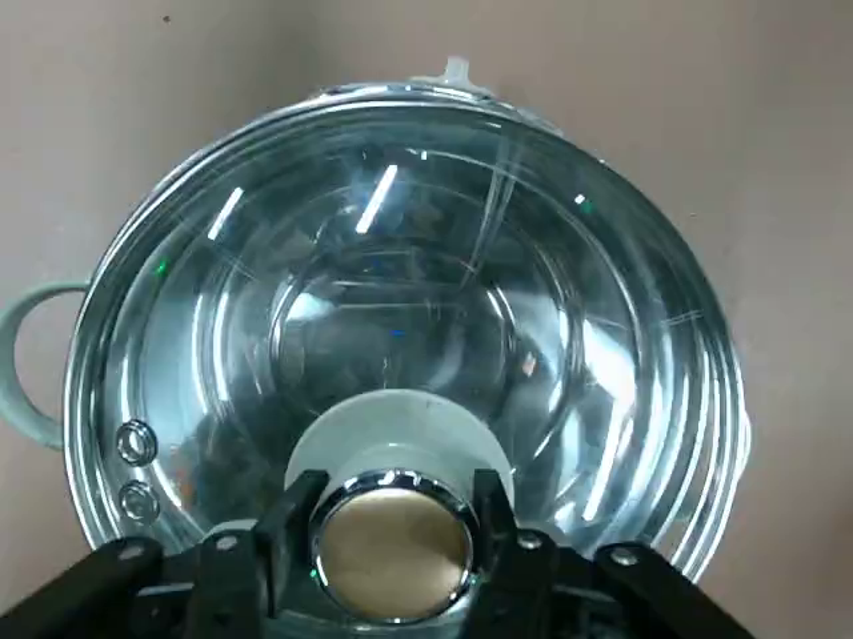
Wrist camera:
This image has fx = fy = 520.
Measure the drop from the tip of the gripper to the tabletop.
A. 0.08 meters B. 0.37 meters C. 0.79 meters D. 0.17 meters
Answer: D. 0.17 meters
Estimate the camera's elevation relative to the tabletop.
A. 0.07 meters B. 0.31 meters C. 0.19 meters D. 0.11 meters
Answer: B. 0.31 meters
